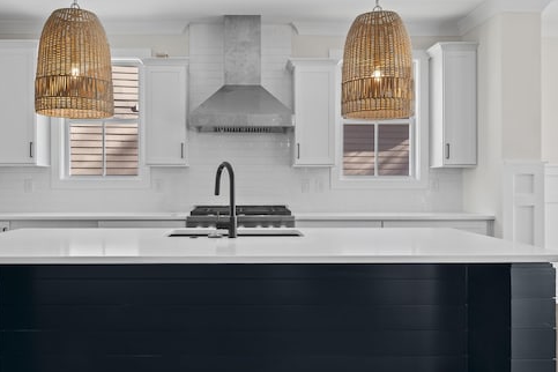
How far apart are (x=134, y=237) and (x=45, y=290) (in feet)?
1.58

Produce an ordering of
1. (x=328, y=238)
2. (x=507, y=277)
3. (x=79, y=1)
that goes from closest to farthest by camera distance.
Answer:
(x=507, y=277), (x=328, y=238), (x=79, y=1)

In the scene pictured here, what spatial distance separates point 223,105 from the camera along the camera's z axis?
5230 millimetres

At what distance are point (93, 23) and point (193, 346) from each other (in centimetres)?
155

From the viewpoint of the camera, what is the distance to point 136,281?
2.75 metres

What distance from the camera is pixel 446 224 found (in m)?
5.33

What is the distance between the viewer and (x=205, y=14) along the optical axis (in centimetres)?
549

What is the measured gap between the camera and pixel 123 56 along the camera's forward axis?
18.8ft

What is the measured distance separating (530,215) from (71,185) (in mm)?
4288

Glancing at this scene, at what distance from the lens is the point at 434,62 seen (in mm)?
5763

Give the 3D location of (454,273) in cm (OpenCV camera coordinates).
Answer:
(83, 41, 283)

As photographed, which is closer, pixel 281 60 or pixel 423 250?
pixel 423 250

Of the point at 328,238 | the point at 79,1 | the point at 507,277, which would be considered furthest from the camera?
the point at 79,1

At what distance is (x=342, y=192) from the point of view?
5962 mm

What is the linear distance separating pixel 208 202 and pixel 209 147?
55 centimetres

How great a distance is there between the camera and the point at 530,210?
5.20 metres

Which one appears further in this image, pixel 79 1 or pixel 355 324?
pixel 79 1

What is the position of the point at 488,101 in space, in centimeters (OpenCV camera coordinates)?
(188, -77, 542)

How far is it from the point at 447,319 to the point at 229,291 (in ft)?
3.42

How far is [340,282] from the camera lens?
280 cm

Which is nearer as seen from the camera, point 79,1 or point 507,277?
point 507,277

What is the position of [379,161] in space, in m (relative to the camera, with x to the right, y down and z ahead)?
(1.03, -0.25, 6.11)

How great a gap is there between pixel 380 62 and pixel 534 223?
320cm
